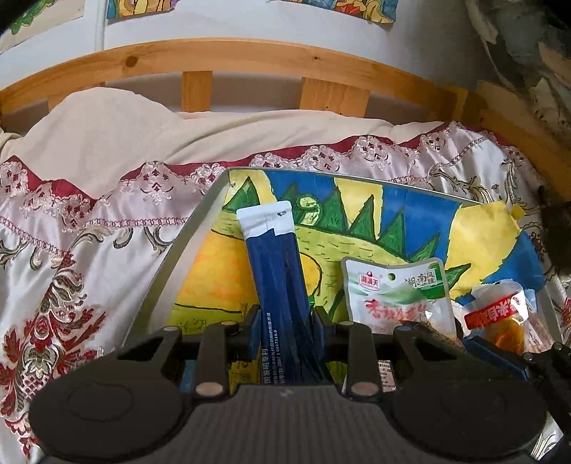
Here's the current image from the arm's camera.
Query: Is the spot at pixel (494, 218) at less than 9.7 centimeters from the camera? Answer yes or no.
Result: No.
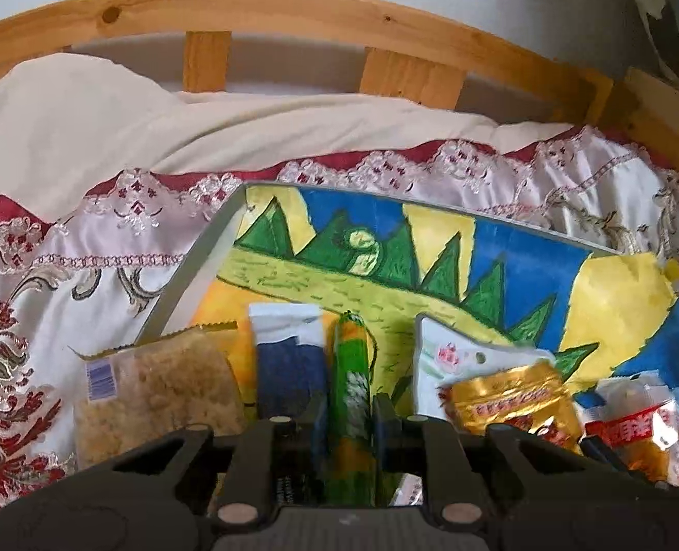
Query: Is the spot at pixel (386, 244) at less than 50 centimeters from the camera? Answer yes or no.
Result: Yes.
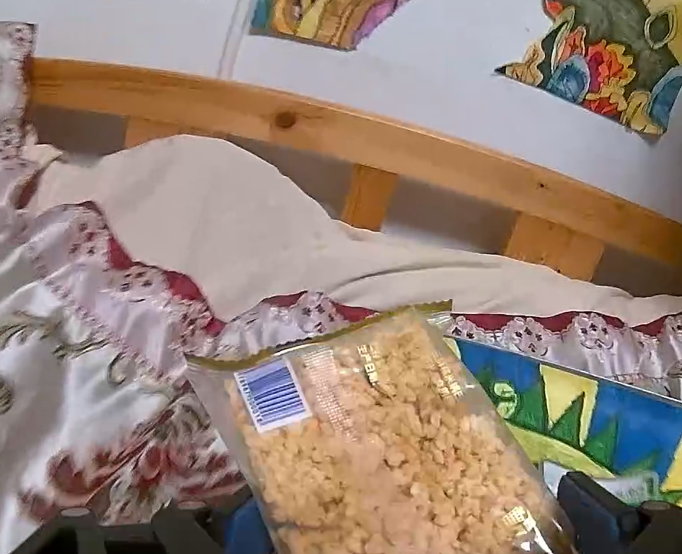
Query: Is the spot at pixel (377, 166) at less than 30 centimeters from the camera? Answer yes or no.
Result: No.
